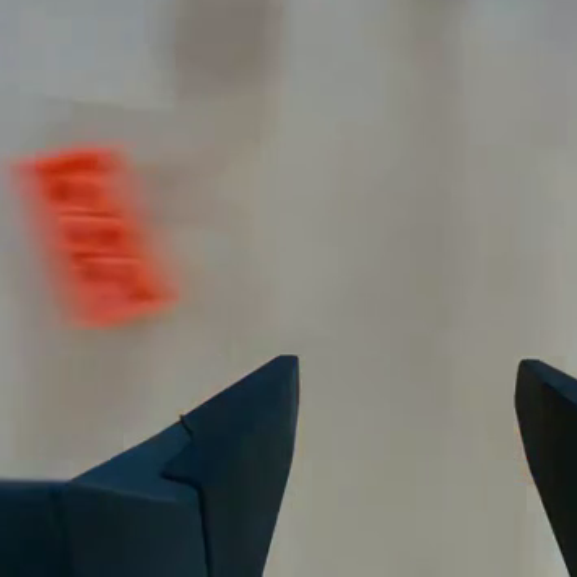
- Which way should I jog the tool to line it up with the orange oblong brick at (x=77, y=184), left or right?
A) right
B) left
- B)
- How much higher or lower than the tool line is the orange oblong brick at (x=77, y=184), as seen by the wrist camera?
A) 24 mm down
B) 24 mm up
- B)
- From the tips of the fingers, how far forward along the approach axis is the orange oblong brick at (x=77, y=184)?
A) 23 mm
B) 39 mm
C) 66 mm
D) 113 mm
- D)
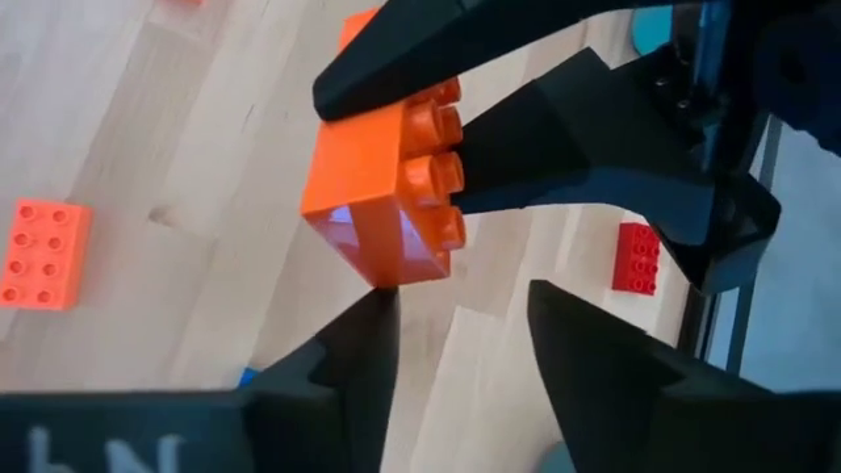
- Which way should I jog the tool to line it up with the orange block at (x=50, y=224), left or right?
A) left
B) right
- A)
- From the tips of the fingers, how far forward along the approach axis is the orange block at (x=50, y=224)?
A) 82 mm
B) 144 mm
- B)
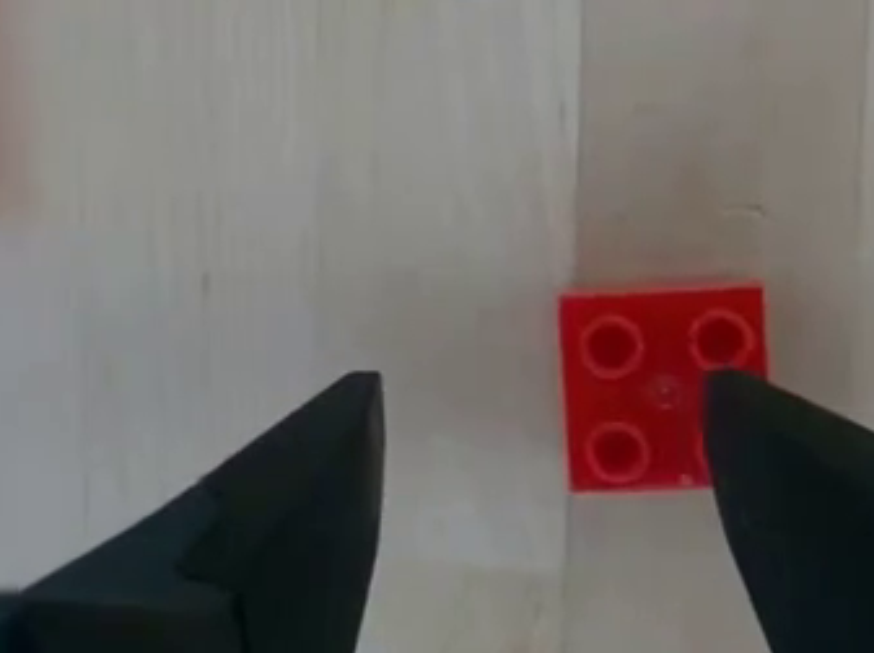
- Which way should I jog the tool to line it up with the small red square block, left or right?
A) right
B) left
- A)
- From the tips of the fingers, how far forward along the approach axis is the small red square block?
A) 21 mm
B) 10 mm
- A)
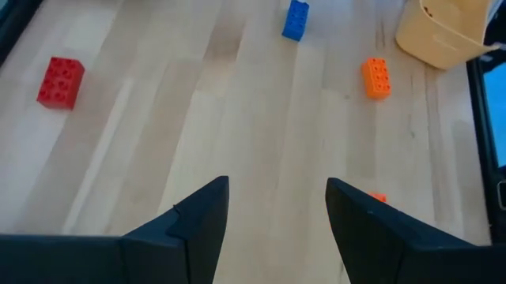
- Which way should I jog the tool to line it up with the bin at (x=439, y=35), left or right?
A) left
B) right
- B)
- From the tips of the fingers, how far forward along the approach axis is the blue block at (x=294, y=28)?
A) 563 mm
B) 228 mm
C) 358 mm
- C)
